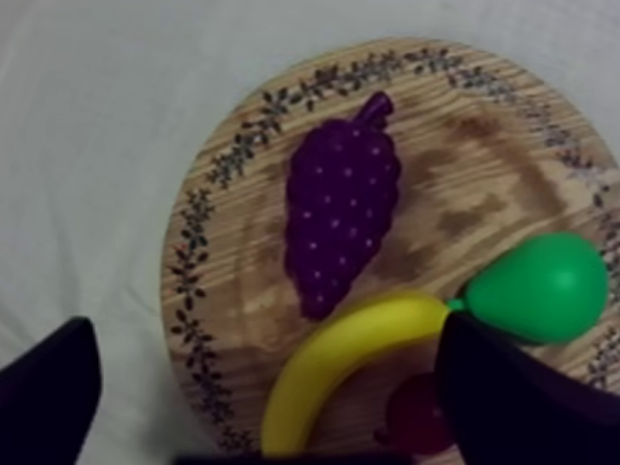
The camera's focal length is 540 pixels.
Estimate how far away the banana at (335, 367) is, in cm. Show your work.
Physical size: about 12.8 cm
Endpoints: (261, 431), (423, 292)
Size in the image = sqrt((423 - 261)^2 + (431 - 292)^2) = 213 px
Depth = focal length * physical size / size in the image = 540 * 12.8 / 213 = 32.5 cm
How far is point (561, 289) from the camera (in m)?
0.25
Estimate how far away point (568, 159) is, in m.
0.30
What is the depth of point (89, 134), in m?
0.41
